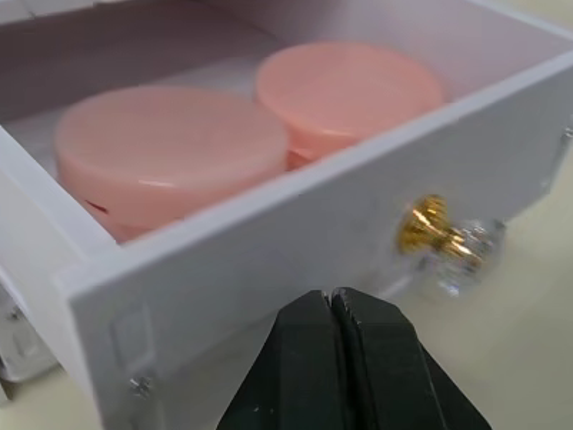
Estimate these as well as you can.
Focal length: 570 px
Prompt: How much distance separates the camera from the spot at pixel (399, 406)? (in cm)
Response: 6.2 cm

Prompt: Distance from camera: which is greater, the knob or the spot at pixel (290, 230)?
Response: the knob

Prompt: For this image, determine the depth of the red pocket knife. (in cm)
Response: I can't spot any red pocket knife.

